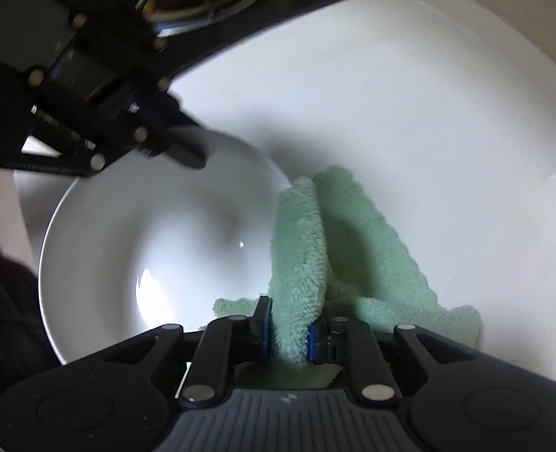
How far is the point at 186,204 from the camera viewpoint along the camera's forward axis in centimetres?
19.0

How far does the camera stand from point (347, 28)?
0.302 metres

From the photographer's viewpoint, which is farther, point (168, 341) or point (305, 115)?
point (305, 115)

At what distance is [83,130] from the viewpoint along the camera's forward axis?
0.124 m

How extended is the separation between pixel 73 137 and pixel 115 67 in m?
0.051

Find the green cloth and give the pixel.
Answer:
(297, 253)

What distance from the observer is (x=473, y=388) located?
0.161ft

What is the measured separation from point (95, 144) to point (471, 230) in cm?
25.6

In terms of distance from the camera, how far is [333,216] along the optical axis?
219 millimetres

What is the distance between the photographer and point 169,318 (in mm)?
184

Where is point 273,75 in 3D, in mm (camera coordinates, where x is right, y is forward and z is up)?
(-6, 278, 149)

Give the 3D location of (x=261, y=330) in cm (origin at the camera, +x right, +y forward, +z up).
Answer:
(-0.6, 9.7, -3.4)

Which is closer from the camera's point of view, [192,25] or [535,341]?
[535,341]

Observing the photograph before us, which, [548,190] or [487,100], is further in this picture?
[487,100]

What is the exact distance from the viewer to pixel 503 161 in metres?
0.222

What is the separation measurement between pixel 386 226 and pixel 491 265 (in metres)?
0.092

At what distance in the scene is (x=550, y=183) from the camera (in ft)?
0.686

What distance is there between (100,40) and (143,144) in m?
0.068
